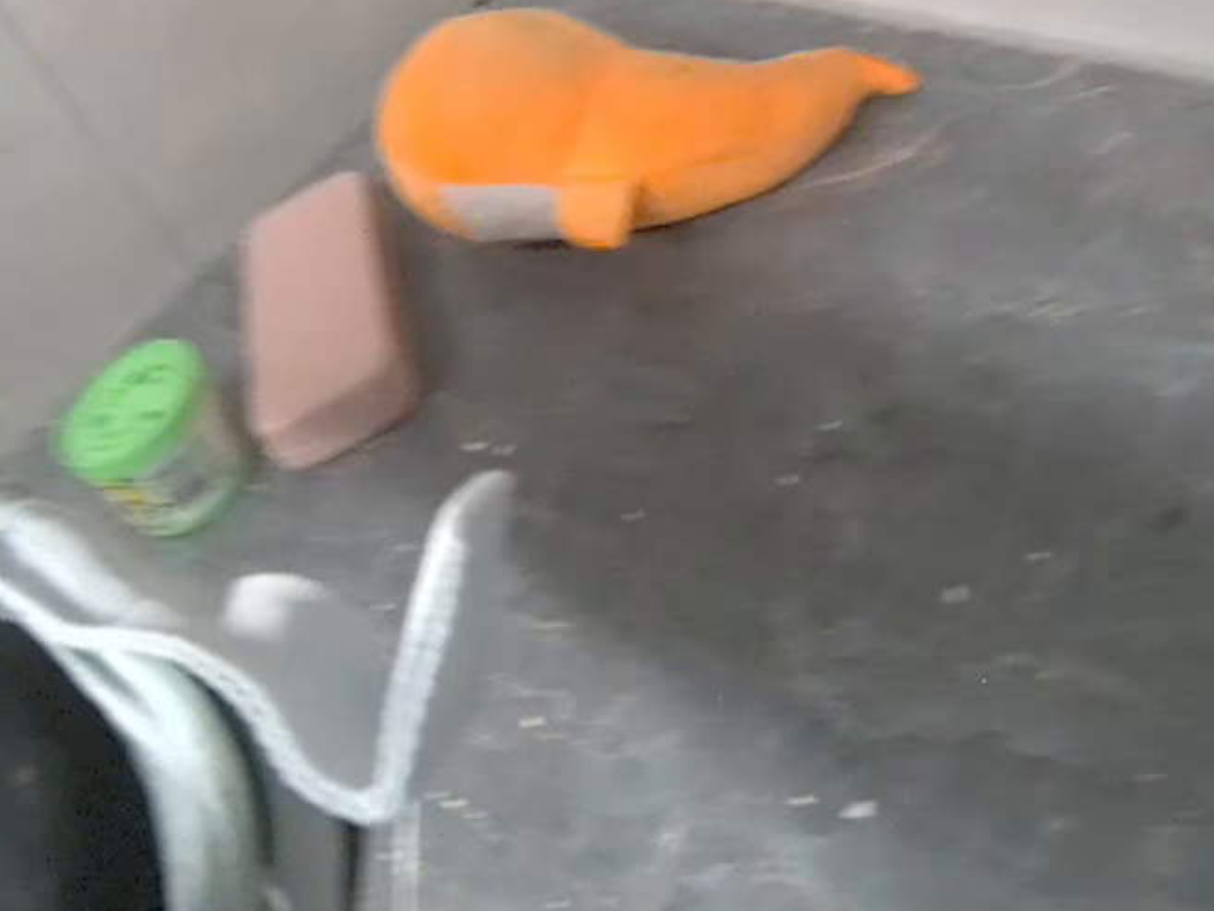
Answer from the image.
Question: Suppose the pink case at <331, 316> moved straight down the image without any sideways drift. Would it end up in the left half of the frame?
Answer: yes

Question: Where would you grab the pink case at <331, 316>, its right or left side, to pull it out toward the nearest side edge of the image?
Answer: left

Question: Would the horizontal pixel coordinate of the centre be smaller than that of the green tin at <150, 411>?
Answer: no

